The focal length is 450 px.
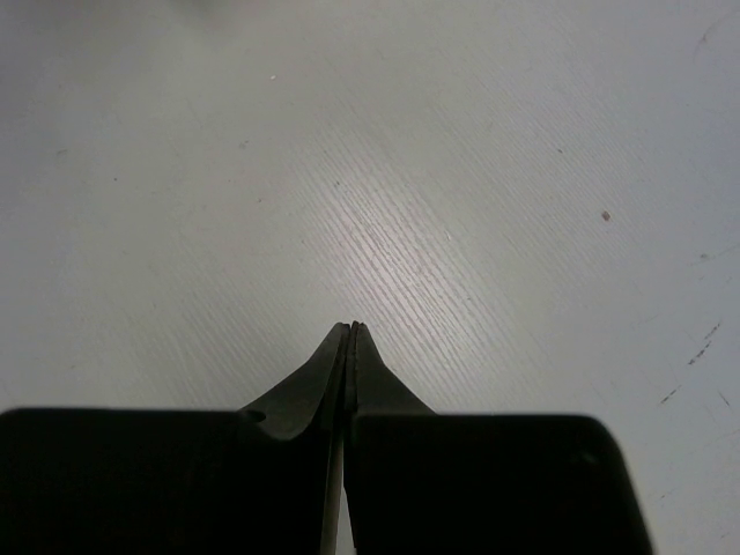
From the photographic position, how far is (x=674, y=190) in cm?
31.9

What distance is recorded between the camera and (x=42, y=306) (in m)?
0.290

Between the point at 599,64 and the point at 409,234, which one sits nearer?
the point at 409,234

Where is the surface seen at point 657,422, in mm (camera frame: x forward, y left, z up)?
(295, -189, -91)

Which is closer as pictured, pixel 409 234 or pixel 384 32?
pixel 409 234

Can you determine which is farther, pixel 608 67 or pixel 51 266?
pixel 608 67

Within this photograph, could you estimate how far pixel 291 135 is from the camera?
31.3cm

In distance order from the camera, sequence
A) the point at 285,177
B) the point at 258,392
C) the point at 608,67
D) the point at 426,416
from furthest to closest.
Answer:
the point at 608,67 → the point at 285,177 → the point at 258,392 → the point at 426,416

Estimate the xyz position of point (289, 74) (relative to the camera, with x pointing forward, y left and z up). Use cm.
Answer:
(31.9, 5.7, 14.9)

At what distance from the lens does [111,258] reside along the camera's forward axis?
296mm

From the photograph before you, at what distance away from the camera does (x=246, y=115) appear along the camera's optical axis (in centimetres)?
31.4

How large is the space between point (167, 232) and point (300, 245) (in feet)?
0.292

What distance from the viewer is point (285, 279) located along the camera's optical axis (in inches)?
11.76

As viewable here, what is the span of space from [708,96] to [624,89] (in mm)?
63

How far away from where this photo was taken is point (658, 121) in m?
0.326

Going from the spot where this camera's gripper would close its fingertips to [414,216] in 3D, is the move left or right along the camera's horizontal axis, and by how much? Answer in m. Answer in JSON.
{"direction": "right", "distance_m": 0.036}

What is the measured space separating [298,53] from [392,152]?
99 mm

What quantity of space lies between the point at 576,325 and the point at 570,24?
22.4cm

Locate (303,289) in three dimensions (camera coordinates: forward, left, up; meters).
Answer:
(0.298, 0.044, -0.003)

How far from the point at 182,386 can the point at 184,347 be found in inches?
0.98

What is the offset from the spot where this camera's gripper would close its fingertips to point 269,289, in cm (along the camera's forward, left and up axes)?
(14.8, 6.0, 1.3)

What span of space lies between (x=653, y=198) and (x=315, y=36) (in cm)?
26.8

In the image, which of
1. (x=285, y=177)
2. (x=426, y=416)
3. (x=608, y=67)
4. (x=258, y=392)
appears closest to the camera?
(x=426, y=416)

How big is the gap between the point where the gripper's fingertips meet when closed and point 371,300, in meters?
0.150

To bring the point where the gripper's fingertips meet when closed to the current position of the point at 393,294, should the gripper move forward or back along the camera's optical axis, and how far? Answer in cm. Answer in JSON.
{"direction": "forward", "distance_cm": 15.1}

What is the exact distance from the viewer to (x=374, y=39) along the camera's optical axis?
1.069 ft

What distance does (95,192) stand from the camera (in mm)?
302
